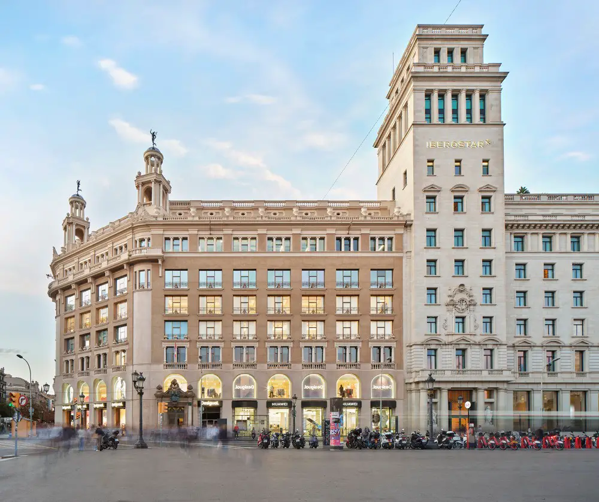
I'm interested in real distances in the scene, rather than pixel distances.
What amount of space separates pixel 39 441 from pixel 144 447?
22.1 m

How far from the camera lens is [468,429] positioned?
61500 millimetres

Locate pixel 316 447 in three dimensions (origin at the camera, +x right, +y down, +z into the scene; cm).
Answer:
(138, 1588, 5731)

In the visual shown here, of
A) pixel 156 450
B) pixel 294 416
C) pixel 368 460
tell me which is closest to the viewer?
pixel 368 460

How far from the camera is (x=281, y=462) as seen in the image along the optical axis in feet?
128

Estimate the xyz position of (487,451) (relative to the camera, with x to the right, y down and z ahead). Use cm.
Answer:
(1397, 1490, 5266)

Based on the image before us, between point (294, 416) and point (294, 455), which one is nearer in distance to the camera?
point (294, 455)

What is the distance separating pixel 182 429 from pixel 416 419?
36.3m

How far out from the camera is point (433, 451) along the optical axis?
51.9 m

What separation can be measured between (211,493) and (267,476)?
21.0 feet

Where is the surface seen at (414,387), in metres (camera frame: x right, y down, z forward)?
(12.84, 15.32, 79.25)

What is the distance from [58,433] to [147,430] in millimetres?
32728

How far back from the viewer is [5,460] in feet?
137

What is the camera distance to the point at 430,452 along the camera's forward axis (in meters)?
50.9

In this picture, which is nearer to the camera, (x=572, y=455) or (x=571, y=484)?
(x=571, y=484)

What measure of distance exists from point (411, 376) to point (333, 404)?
67.7 ft

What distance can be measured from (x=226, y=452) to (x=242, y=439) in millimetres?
26001

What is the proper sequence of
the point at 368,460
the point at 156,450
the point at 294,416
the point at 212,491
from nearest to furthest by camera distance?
the point at 212,491
the point at 368,460
the point at 156,450
the point at 294,416

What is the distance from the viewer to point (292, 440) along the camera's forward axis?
5853 cm

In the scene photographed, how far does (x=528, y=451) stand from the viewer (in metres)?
52.7

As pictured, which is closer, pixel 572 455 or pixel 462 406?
pixel 572 455

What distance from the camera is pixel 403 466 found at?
3581 centimetres

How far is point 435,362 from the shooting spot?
262 feet
